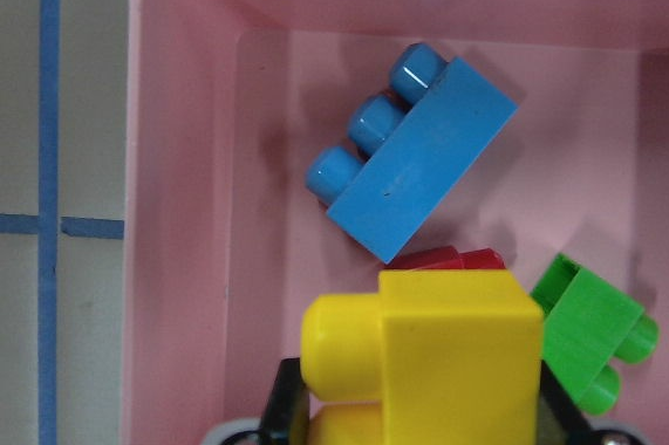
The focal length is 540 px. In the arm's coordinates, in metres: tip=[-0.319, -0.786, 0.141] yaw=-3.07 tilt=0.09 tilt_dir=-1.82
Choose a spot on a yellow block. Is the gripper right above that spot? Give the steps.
Yellow block: at (445, 360)
Spot straight below the gripper: (420, 380)
Error right in the image ≈ 0.003 m
Error up in the image ≈ 0.019 m
Image right, in the arm's axes = (cos(yaw), sin(yaw)) = (cos(-3.07), sin(-3.07)) = (-0.997, -0.072)
Image up, in the arm's axes = (-sin(yaw), cos(yaw)) = (0.072, -0.997)
Move = error right × image right + error up × image up = 0.003 × (-0.997, -0.072) + 0.019 × (0.072, -0.997) = (-0.002, -0.019) m
New position = tip + move = (-0.319, -0.786) + (-0.002, -0.019) = (-0.321, -0.805) m
Distance to move = √((-0.002)² + (-0.019)²) = 0.019 m
Lined up (within 0.02 m)? 0.019 < 0.02, so yes
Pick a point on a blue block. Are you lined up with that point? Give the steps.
Blue block: at (423, 168)
Spot straight below the gripper: (420, 380)
Error right in the image ≈ 0.011 m
Error up in the image ≈ 0.062 m
Image right, in the arm's axes = (cos(yaw), sin(yaw)) = (cos(-3.07), sin(-3.07)) = (-0.997, -0.072)
Image up, in the arm's axes = (-sin(yaw), cos(yaw)) = (0.072, -0.997)
Move = error right × image right + error up × image up = 0.011 × (-0.997, -0.072) + 0.062 × (0.072, -0.997) = (-0.007, -0.063) m
New position = tip + move = (-0.319, -0.786) + (-0.007, -0.063) = (-0.326, -0.849) m
Distance to move = √((-0.007)² + (-0.063)²) = 0.063 m
Lined up (within 0.02 m)? 0.063 ≥ 0.02, so no
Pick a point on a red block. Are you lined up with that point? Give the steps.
Red block: at (452, 259)
Spot straight below the gripper: (420, 380)
Error right in the image ≈ 0.025 m
Error up in the image ≈ 0.018 m
Image right, in the arm's axes = (cos(yaw), sin(yaw)) = (cos(-3.07), sin(-3.07)) = (-0.997, -0.072)
Image up, in the arm's axes = (-sin(yaw), cos(yaw)) = (0.072, -0.997)
Move = error right × image right + error up × image up = 0.025 × (-0.997, -0.072) + 0.018 × (0.072, -0.997) = (-0.024, -0.020) m
New position = tip + move = (-0.319, -0.786) + (-0.024, -0.020) = (-0.343, -0.806) m
Distance to move = √((-0.024)² + (-0.020)²) = 0.031 m
Lined up (within 0.02 m)? 0.031 ≥ 0.02, so no
